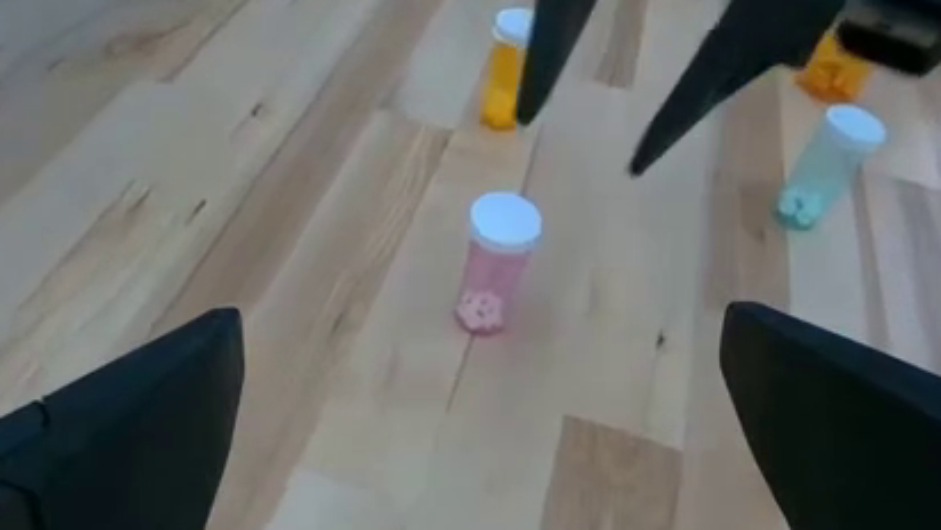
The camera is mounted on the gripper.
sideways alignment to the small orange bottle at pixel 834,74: Right 0.245 m
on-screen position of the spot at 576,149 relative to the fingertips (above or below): Above
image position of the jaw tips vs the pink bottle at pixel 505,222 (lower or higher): Lower
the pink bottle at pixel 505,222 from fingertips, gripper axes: Right 0.023 m, then down 0.041 m, then forward 0.157 m
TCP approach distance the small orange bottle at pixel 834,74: 0.354 m
